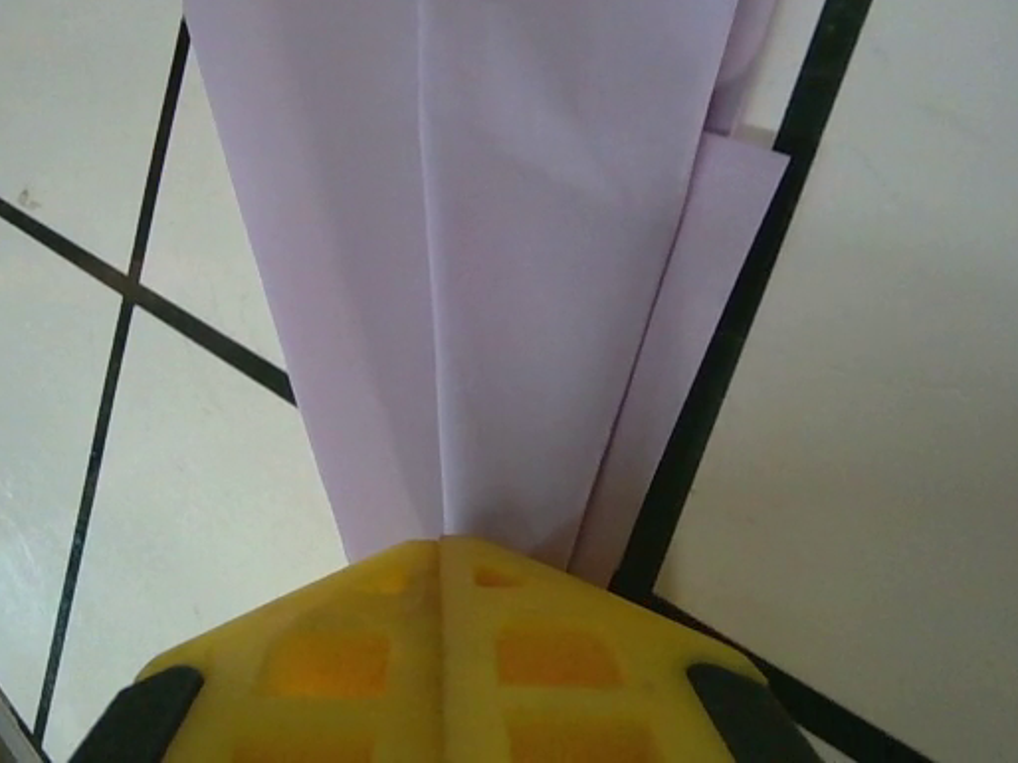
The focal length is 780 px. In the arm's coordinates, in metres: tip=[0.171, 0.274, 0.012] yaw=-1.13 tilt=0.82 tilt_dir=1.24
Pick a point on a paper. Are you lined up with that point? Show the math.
Paper: pixel (464, 14)
Spot straight below the gripper: (461, 575)
Gap right in the image ≈ 0.005 m
Gap up in the image ≈ 0.069 m
Image right, in the arm's axes = (cos(yaw), sin(yaw)) = (cos(-1.13), sin(-1.13)) = (0.427, -0.904)
Image up, in the arm's axes = (-sin(yaw), cos(yaw)) = (0.904, 0.427)
Move = gap right × image right + gap up × image up = 0.005 × (0.427, -0.904) + 0.069 × (0.904, 0.427) = (0.065, 0.025) m
Goal = tip + move = (0.171, 0.274) + (0.065, 0.025) = (0.236, 0.299) m
Length of the move = √(0.065² + 0.025²) = 0.070 m
Lined up (within 0.02 m)? 0.070 ≥ 0.02, so no
